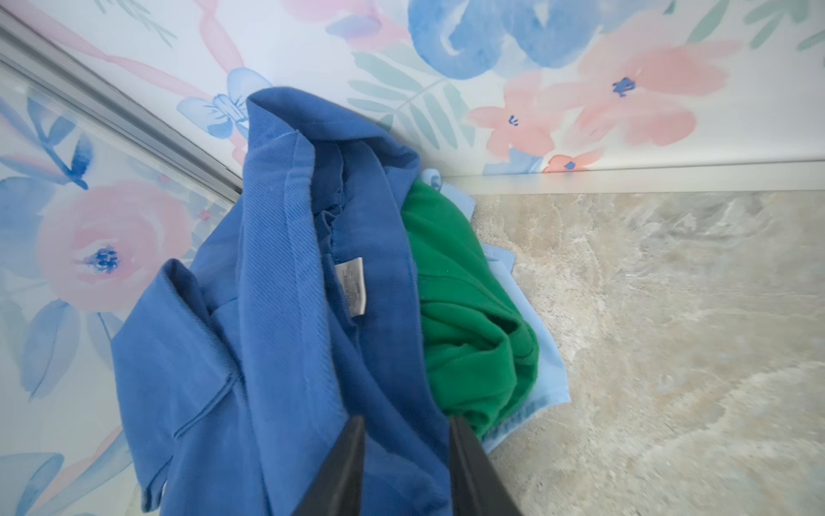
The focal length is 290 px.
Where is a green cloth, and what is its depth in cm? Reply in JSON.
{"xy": [479, 339], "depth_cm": 14.9}
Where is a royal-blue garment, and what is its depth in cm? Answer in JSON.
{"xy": [210, 316], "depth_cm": 19.4}
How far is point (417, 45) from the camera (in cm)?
18.7
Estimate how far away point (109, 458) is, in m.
0.331
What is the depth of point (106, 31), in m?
0.233
